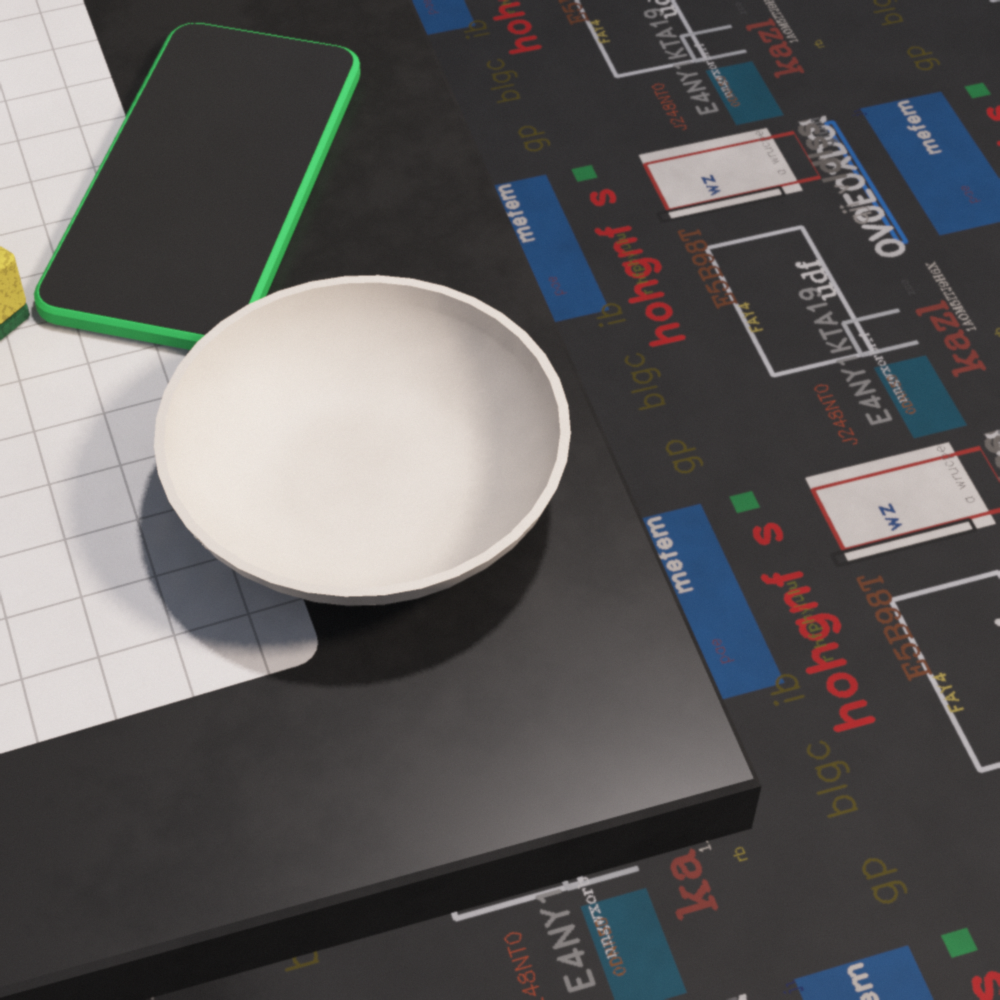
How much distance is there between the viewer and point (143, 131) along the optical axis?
0.717 metres

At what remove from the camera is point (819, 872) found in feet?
4.480

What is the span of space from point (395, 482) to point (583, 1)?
140.5 cm

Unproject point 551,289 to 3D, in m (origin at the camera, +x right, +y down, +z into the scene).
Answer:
(0.044, -0.182, 1.701)

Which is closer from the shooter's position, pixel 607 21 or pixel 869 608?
pixel 869 608

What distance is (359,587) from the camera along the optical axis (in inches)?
22.28

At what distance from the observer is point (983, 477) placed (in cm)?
158.0

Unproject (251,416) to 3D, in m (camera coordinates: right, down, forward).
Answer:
(-0.080, -0.027, 0.634)

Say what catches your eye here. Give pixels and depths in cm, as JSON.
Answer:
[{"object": "bowl", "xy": [362, 439], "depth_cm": 63.5}]

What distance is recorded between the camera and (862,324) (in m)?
1.680

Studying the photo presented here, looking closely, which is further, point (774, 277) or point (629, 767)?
point (774, 277)

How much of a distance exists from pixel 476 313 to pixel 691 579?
90.3 cm

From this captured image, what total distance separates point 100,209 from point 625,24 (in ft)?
4.280

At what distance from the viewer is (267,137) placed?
0.715m

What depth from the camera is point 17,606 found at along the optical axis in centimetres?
59.9

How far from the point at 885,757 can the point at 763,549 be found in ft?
0.653

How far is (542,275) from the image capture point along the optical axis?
1.711 meters

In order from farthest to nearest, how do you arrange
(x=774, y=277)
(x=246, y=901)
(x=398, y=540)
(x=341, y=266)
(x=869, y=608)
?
(x=774, y=277) > (x=869, y=608) > (x=341, y=266) > (x=398, y=540) > (x=246, y=901)
